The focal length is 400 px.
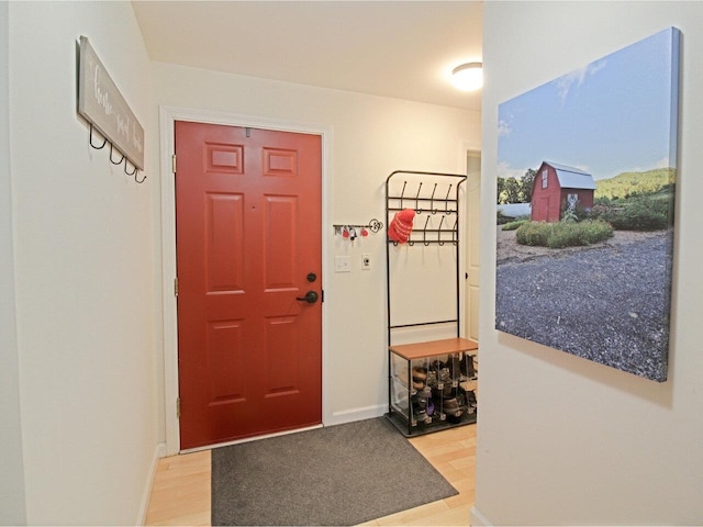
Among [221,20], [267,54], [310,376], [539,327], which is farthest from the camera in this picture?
[310,376]

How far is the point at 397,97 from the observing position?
2861 mm

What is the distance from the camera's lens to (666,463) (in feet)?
3.47

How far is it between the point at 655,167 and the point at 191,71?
2.38m

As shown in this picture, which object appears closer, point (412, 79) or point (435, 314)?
point (412, 79)

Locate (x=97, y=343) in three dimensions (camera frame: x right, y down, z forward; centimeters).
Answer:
(-77, 24, 120)

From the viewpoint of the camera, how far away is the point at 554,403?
139 centimetres

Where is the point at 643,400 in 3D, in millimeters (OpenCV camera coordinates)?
(812, 381, 1109)

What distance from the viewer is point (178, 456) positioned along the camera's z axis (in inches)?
94.7

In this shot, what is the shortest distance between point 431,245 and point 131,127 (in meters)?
2.11

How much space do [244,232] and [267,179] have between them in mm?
372

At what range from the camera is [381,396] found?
296cm

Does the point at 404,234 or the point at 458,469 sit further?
the point at 404,234

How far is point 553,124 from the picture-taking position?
1.31 meters

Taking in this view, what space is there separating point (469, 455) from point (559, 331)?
1.48 metres

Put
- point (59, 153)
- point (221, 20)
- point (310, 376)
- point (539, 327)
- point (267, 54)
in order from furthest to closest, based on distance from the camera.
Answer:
point (310, 376), point (267, 54), point (221, 20), point (539, 327), point (59, 153)

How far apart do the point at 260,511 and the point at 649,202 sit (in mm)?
2018

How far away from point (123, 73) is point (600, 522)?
92.3 inches

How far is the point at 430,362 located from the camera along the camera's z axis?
2.85 meters

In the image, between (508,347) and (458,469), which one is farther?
(458,469)

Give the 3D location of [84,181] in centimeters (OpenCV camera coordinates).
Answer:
(-74, -23, 110)

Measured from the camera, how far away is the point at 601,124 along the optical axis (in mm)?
1148

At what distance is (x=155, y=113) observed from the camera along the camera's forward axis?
2.31 meters
